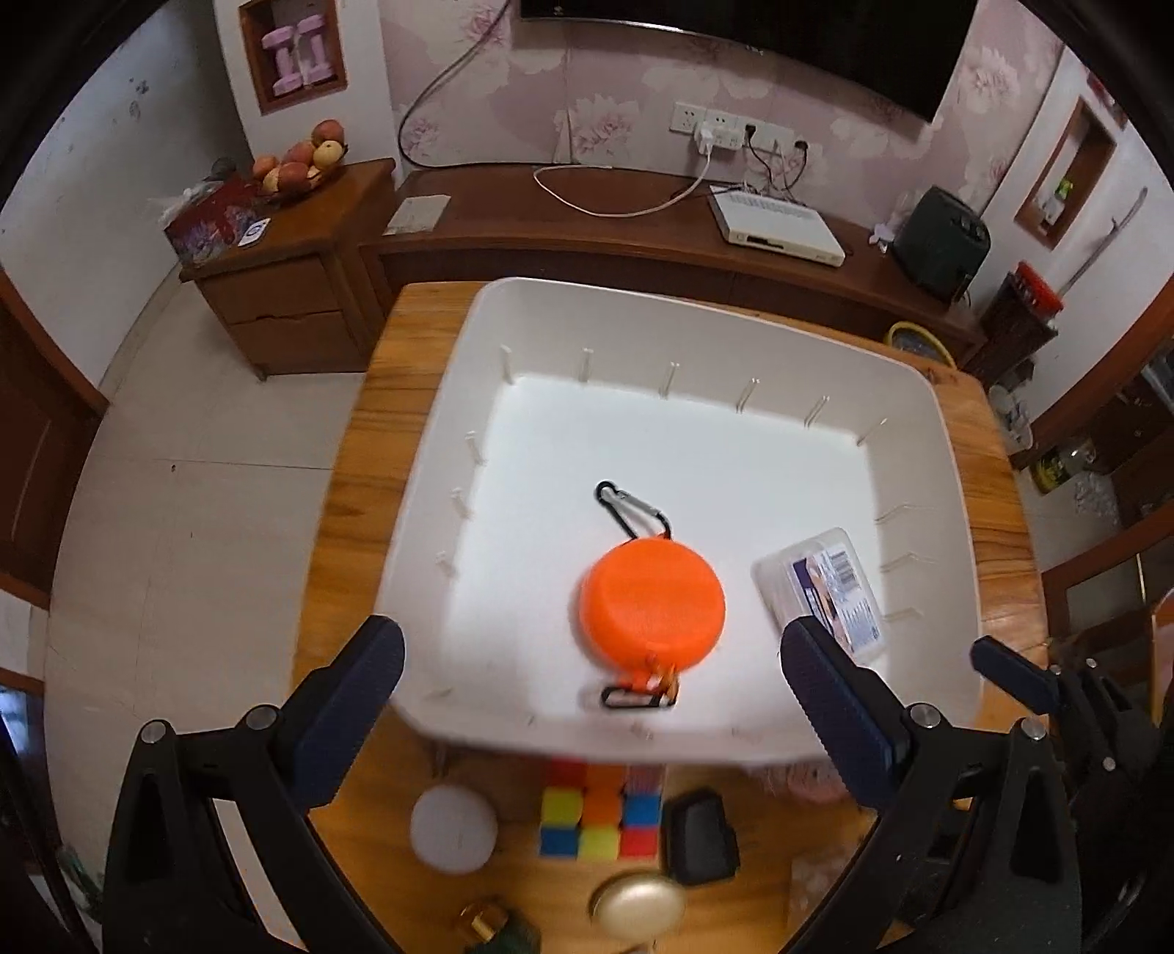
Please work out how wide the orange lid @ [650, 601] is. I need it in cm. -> About 7.3 centimetres.
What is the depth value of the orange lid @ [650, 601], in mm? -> About 216 millimetres.
